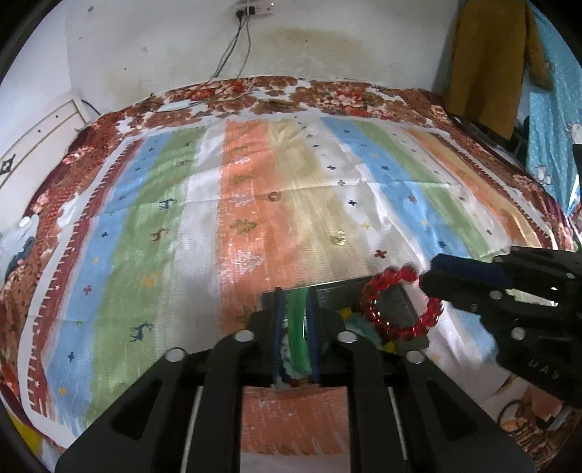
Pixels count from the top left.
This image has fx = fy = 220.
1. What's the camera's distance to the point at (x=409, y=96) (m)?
0.884 m
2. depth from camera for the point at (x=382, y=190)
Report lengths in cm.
41.6 cm
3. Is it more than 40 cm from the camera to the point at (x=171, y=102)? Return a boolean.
True
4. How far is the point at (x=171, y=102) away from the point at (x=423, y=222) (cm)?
102.5 cm
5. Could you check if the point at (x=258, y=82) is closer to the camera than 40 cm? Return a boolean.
False
